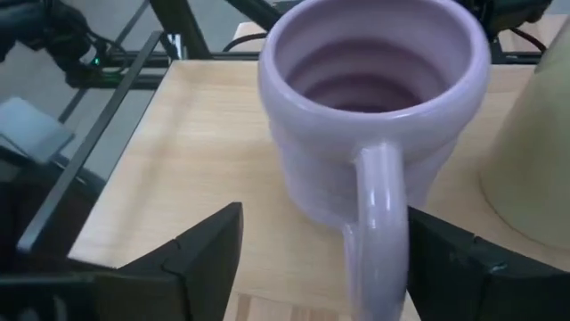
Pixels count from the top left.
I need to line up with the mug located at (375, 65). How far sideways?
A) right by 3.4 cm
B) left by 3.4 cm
A
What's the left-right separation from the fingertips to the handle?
Right by 1.3 cm
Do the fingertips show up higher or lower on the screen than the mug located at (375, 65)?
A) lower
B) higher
A
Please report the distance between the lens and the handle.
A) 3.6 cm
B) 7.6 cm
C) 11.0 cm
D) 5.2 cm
B
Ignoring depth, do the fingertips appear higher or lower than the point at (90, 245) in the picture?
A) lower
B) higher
B
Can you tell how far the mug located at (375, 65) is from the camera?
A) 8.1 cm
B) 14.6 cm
B
